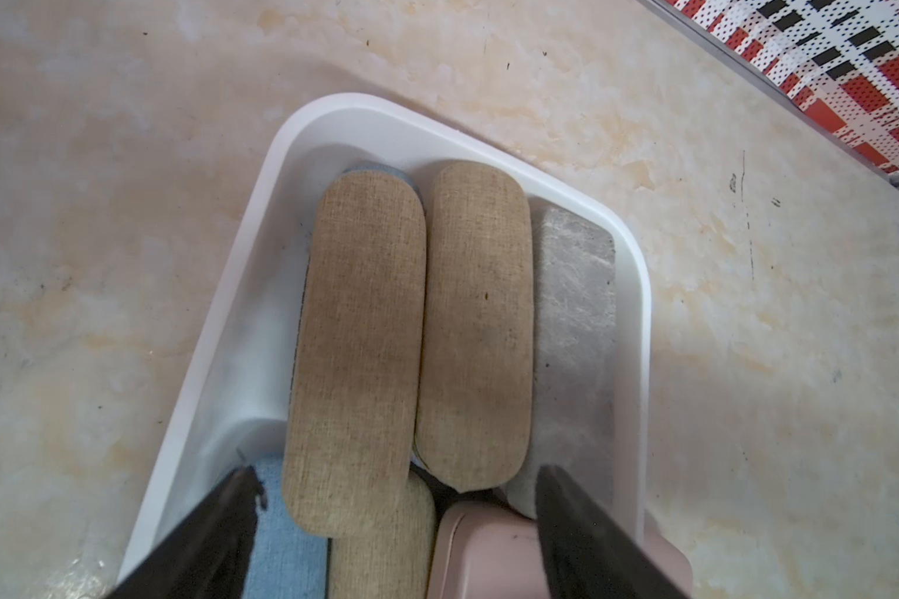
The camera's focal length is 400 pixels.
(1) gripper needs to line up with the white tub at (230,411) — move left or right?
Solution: Left
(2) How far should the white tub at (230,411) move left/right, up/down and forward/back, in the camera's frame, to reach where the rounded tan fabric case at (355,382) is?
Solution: Right by 7.3 cm, up by 2.7 cm, back by 4.2 cm
